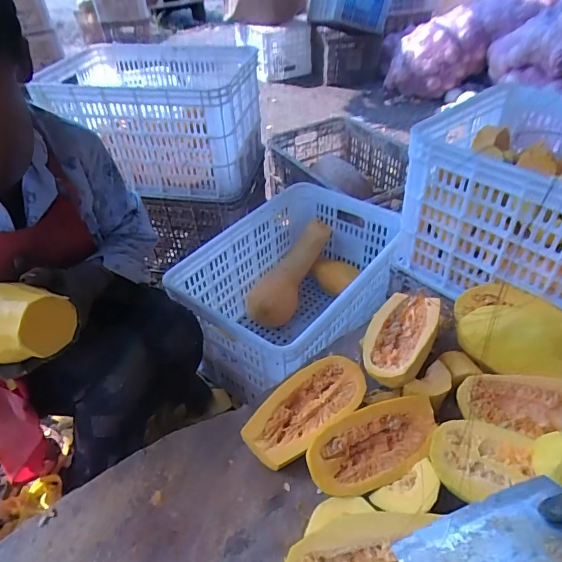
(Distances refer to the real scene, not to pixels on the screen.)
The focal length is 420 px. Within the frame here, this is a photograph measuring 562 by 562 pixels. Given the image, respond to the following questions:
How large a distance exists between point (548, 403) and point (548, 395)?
1.2cm

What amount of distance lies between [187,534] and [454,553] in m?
0.318

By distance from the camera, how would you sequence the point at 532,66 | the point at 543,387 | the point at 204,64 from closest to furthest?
the point at 543,387 < the point at 204,64 < the point at 532,66

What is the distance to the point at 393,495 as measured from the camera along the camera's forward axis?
52.2 cm

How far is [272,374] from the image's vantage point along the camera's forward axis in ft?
2.737

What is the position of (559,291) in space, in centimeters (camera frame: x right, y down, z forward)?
(44.5, 1.7, 68.0)

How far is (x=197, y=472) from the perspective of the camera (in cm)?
59.3

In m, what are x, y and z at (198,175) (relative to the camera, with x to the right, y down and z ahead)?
(-0.215, -0.273, 1.100)

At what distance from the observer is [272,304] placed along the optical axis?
3.945 feet

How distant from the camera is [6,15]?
1.628ft

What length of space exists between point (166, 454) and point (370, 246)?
813 millimetres

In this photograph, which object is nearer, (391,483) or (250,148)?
(391,483)

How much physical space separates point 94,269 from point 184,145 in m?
0.466

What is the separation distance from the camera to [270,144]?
1.451 m

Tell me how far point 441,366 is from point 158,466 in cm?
43.9

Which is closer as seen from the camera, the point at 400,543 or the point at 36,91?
the point at 400,543

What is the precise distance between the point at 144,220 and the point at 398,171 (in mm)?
1050

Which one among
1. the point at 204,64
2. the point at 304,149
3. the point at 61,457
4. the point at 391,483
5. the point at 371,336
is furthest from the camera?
the point at 304,149

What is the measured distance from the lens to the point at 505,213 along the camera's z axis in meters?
0.688

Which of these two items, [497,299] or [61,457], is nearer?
[497,299]

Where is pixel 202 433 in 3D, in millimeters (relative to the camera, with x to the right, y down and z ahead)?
(-119, 230, 640)

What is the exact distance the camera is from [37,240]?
0.637 m

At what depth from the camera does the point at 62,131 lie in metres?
0.652
